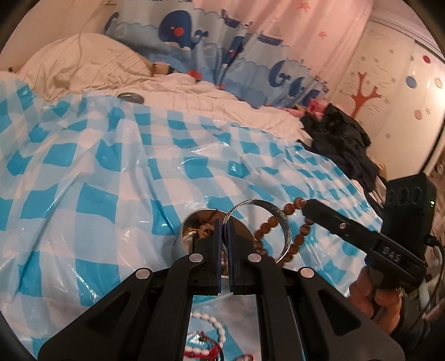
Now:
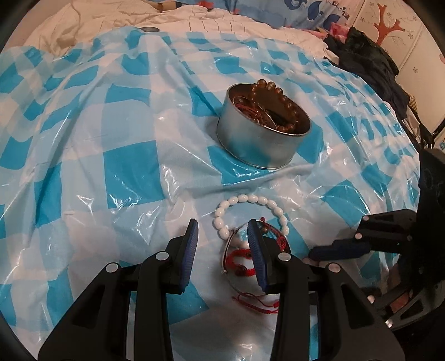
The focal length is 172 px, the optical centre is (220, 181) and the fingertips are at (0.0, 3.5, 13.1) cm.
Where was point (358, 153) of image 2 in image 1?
[309, 260]
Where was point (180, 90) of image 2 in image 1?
[144, 201]
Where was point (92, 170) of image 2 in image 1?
[67, 269]
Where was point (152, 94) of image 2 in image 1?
[119, 201]
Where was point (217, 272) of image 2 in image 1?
out of view
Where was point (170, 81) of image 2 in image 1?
[137, 187]
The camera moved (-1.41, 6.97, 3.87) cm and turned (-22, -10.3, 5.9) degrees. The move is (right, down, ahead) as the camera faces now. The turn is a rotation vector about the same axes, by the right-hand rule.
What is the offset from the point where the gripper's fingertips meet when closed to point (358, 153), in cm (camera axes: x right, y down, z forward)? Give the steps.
Same point in image 1: (309, 260)
Lens distortion: too large to triangulate
Depth by eye: about 21.6 cm
Right of the camera: about 22.9 cm
Down from the camera: about -4.7 cm
From the fingertips = (right, down, depth) - fingertips = (22.9, -4.7, 21.6) - (0.0, 3.5, 13.1) = (22.9, -8.2, 8.5) cm
Would closing now pinch that exact spot? no
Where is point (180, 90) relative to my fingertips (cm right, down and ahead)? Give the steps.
Same point in image 1: (144, 201)
Lens distortion: too large to triangulate
Depth by eye: about 20.4 cm
Right of the camera: about -5.4 cm
Down from the camera: about -12.3 cm
From the fingertips = (right, down, depth) - fingertips = (-5.4, -12.3, 20.4) - (0.0, 3.5, 13.1) = (-5.4, -15.8, 7.3) cm
Would closing now pinch that exact spot? no
